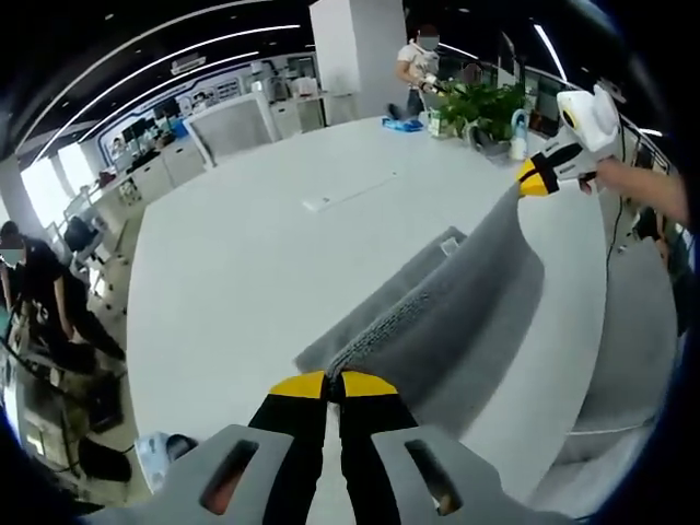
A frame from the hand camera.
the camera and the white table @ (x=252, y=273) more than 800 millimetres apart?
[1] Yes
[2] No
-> 2
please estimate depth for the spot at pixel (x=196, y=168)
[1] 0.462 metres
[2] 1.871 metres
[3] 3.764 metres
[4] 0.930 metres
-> 2
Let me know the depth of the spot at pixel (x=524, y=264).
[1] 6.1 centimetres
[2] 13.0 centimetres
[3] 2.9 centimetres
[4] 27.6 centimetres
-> 4
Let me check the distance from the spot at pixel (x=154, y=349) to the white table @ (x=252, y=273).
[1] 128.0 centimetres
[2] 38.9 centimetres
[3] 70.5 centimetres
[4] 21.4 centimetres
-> 4
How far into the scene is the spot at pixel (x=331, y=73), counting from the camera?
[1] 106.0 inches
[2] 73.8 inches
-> 1
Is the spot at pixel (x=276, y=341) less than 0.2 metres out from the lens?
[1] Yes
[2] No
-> 2
